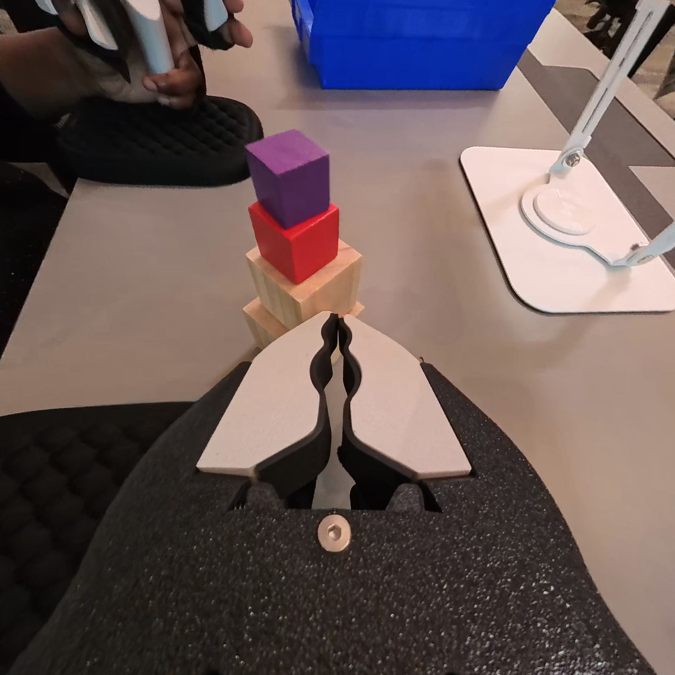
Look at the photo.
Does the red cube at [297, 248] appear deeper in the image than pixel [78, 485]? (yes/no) No.
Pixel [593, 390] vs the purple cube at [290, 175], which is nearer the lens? The purple cube at [290, 175].
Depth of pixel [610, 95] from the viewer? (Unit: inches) Around 10.2 inches.
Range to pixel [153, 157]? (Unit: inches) Around 10.0 inches.
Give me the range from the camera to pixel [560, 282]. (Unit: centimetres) Around 25.3 centimetres.
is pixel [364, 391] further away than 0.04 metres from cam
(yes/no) Yes.
